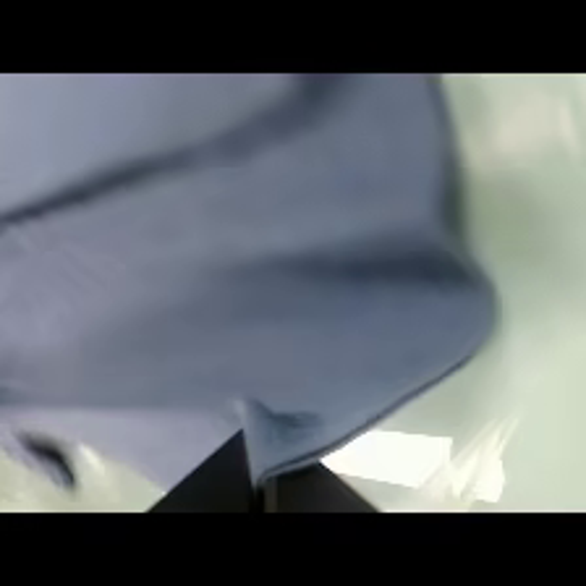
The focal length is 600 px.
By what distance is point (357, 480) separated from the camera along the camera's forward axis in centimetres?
26.9

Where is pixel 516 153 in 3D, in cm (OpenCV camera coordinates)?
(7.1, -4.7, 16.4)

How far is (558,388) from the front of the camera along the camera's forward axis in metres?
0.184

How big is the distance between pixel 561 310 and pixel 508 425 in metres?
0.048

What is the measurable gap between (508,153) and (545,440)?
93 millimetres

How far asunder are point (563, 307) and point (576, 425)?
0.128 feet

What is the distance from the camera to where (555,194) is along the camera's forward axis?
0.161m

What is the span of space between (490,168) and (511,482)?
11.0 cm

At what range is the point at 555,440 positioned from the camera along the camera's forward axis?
0.629 ft

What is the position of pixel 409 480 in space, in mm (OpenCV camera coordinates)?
(64, 64, 247)

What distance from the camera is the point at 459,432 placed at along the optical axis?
21.9 centimetres

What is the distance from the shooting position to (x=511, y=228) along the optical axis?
0.173 metres

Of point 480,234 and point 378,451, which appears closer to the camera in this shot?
point 480,234

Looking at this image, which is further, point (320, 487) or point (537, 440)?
point (537, 440)

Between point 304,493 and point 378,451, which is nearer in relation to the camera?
point 304,493

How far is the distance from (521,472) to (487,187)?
0.099m

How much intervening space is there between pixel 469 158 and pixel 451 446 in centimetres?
10.7

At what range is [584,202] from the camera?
6.18 inches

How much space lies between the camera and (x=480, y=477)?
220 mm

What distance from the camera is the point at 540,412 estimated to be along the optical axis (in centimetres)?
19.2

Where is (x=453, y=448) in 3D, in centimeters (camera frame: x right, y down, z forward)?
(7.4, 4.6, 22.3)
